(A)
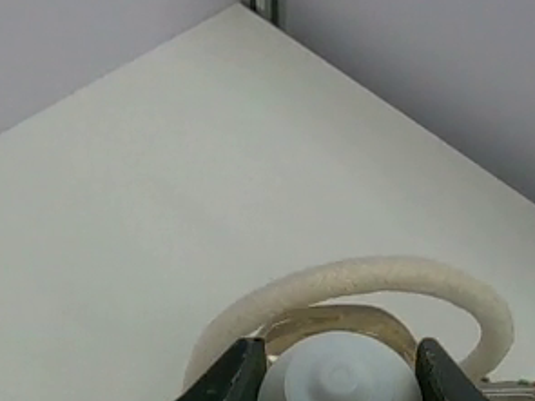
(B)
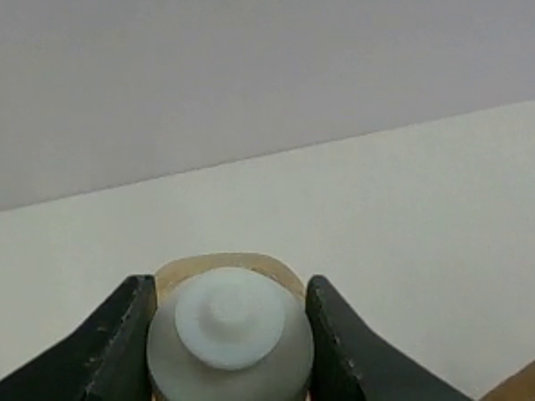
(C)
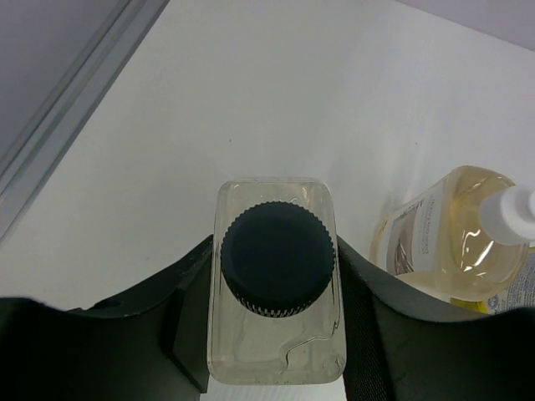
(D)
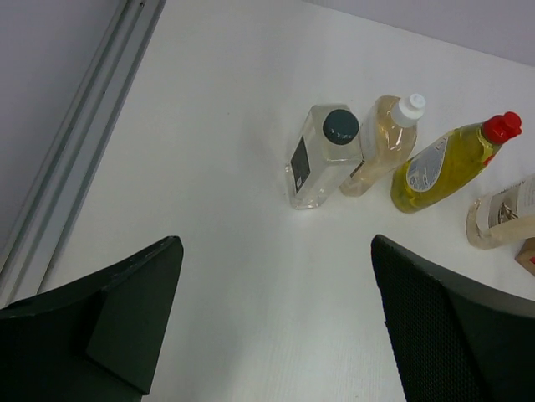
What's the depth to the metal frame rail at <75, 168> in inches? It's about 18.1 inches away.
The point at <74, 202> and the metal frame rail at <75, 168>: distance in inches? It's about 2.0 inches.
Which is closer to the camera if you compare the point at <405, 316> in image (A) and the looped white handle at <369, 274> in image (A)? That would be the looped white handle at <369, 274> in image (A).
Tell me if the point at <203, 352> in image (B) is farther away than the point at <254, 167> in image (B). no
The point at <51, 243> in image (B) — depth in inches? Somewhere near 23.4 inches.
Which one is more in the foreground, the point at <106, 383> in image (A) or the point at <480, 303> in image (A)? The point at <480, 303> in image (A), I think.
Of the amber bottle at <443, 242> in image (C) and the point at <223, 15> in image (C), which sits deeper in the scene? The point at <223, 15> in image (C) is further.
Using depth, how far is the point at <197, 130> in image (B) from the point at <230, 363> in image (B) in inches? Roughly 19.9 inches.
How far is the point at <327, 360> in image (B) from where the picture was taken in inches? Maybe 4.3 inches.
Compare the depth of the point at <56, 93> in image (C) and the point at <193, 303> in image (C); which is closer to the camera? The point at <193, 303> in image (C) is closest.
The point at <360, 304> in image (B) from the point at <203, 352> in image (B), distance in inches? About 19.0 inches, straight-line.
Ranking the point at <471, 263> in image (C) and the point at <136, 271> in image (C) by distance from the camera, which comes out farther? The point at <136, 271> in image (C) is further.
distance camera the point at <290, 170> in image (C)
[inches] 14.2 inches, roughly.
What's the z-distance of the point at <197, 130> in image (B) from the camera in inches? 24.0 inches or so.
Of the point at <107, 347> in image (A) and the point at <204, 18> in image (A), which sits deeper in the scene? It's the point at <204, 18> in image (A).
